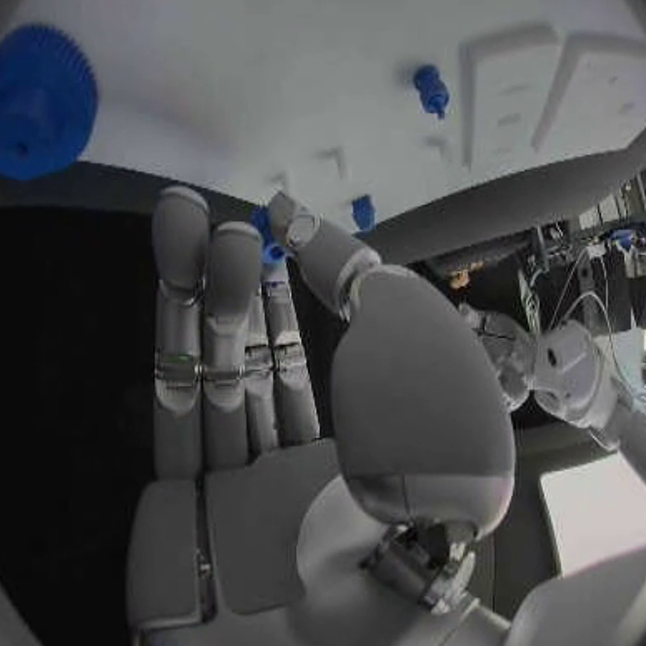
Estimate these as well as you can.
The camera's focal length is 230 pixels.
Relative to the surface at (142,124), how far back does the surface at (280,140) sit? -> 44 millimetres.
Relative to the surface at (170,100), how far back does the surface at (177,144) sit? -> 24 millimetres.
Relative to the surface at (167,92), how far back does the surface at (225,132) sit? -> 33 millimetres.
